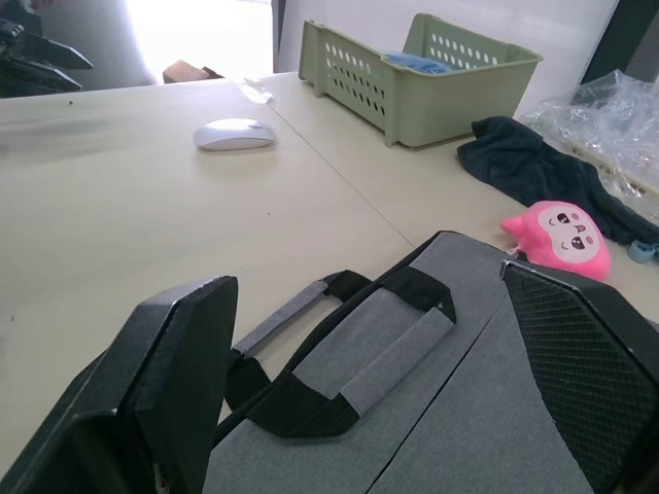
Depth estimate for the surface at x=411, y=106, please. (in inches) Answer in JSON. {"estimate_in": 21.9}
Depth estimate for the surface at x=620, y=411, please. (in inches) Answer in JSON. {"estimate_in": 2.5}
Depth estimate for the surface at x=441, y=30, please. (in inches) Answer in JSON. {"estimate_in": 30.3}
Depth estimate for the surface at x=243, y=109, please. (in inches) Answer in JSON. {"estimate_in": 25.7}
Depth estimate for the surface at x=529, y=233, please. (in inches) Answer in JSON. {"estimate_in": 16.0}
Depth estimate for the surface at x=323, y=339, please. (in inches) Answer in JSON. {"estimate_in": 10.7}
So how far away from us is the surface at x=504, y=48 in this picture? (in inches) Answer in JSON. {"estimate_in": 26.7}
